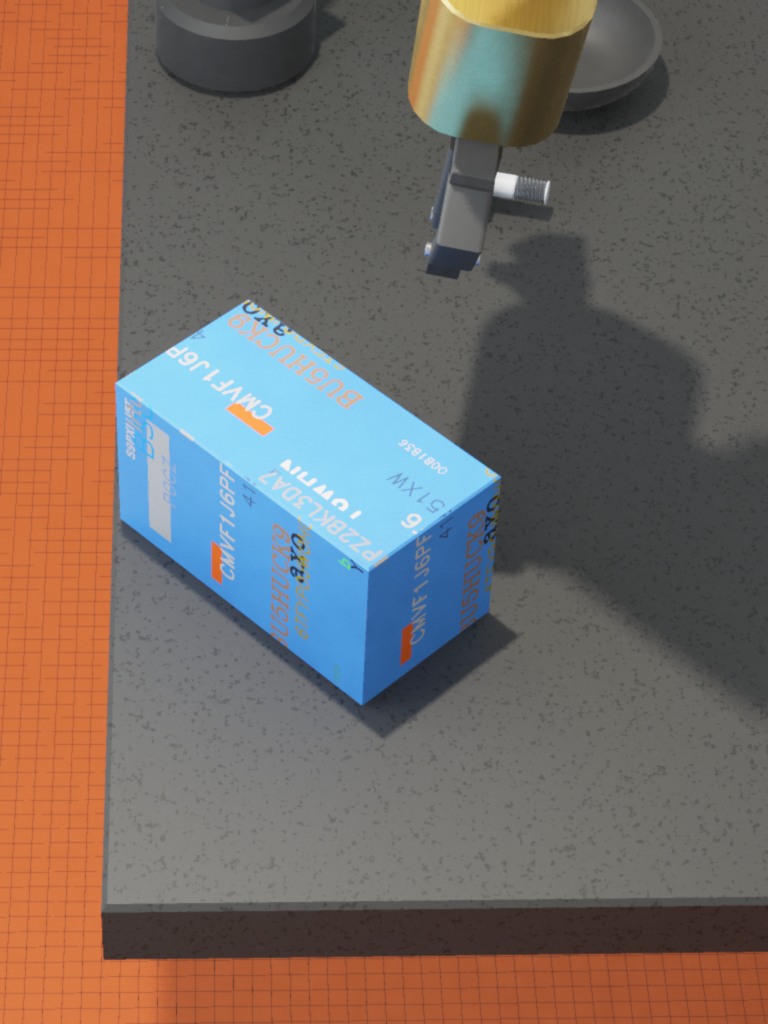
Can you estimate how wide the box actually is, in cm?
~9.3 cm

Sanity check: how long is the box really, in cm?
~14.7 cm

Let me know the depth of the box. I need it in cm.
~101.7 cm

